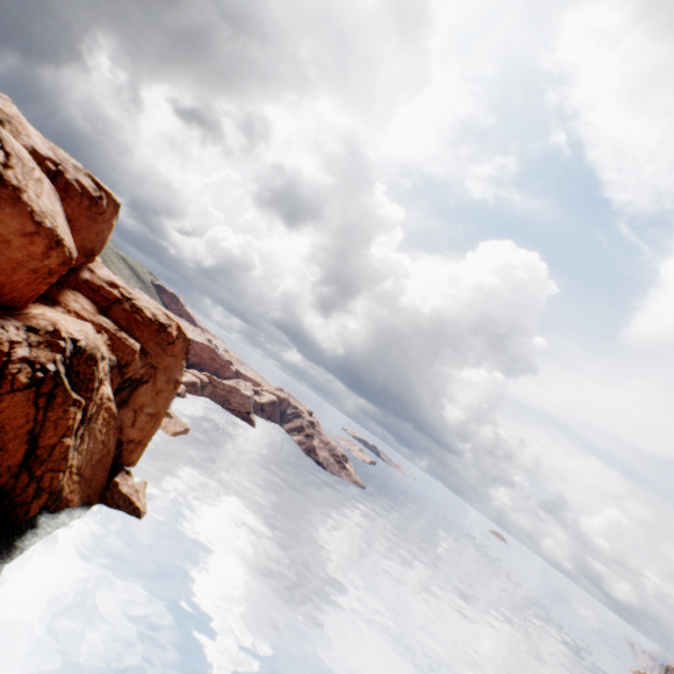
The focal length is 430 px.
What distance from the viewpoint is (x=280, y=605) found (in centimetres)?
5176

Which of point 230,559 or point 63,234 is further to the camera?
point 230,559

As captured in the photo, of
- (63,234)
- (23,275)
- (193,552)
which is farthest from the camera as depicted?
(193,552)

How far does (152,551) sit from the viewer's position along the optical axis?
146 feet

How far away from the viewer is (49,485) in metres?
35.9

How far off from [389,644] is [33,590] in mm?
48491

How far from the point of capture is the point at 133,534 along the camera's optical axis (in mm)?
44653

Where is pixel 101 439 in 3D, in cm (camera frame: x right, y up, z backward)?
(-2561, -1105, -4524)

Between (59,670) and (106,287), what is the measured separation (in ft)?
125

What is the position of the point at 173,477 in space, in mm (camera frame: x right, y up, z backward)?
(-24488, -20752, -63069)

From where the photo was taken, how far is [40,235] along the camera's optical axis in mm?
34299

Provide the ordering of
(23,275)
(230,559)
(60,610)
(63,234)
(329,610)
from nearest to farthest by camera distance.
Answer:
(60,610)
(23,275)
(63,234)
(230,559)
(329,610)

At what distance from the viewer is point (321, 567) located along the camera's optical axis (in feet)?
229

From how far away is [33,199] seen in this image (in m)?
33.8

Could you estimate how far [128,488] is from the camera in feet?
159

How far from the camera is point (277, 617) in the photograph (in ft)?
161

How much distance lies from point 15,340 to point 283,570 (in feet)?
152

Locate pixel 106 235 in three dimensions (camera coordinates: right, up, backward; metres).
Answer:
(-26.96, 11.80, -48.16)

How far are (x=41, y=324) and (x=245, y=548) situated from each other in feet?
132

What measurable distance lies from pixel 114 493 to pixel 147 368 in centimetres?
1516

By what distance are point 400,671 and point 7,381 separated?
5697cm

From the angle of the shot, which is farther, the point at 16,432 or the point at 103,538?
the point at 103,538

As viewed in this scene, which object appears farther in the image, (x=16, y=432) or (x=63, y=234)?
(x=63, y=234)
